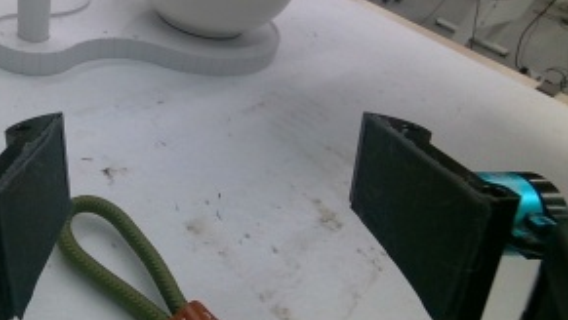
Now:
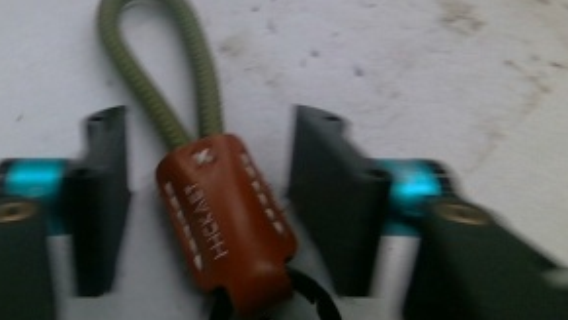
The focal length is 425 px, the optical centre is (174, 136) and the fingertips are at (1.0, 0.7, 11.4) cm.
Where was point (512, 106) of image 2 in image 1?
[363, 278]
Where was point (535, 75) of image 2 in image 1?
[373, 259]
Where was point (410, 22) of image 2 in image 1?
[302, 220]
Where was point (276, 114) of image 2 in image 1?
[226, 274]
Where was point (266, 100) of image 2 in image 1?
[219, 265]
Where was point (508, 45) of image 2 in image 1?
[357, 239]
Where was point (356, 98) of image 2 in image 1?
[275, 267]
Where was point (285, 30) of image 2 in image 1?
[228, 218]
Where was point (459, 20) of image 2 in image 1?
[329, 221]
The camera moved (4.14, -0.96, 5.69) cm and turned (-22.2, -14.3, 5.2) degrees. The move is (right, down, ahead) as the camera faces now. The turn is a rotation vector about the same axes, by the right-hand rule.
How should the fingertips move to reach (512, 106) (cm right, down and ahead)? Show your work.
Match in image 1: (363, 278)
Lens distortion: small
With the camera's turn undone = (363, 278) rotated by (22.2, 14.3, -5.2) degrees = (503, 92)
Disparity in y = 92 - 106 = -14 px
Pixels from centre = 92 - 136 = -44 px
Depth = (focal length * move down - pixels from centre * move ahead) / disparity = (425 * (-0.96) - (-44) * 5.69) / (-14) = (-408 - (-250.36)) / (-14) = -157.64 / (-14) = 11.3 cm
Right of the camera = (x - centre x) * depth / focal length = (512 - 174) * 11.3 / 425 = 9.0 cm
Down from the camera = (y - centre y) * depth / focal length = (106 - 136) * 11.3 / 425 = -0.8 cm
From the fingertips = (right, down, depth) - fingertips = (9.0, -0.8, 11.3) - (1.0, 0.7, 11.4) = (8.0, -1.5, -0.1) cm
Between the fingers? no
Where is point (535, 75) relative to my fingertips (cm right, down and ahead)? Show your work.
Match in image 1: (373, 259)
Lens distortion: small
With the camera's turn undone = (373, 259) rotated by (22.2, 14.3, -5.2) degrees = (519, 70)
Disparity in x = 519 - 535 = -16 px
Pixels from centre = 519 - 174 = 345 px
Depth = (focal length * move right - pixels from centre * move ahead) / disparity = (425 * 4.14 - 345 * 5.69) / (-16) = (1759.5 - 1963.05) / (-16) = -203.55 / (-16) = 12.7 cm
Right of the camera: about 11.0 cm
Down from the camera: about -1.8 cm
From the fingertips = (right, down, depth) - fingertips = (11.0, -1.8, 12.7) - (1.0, 0.7, 11.4) = (10.0, -2.5, 1.3) cm
Between the fingers? no
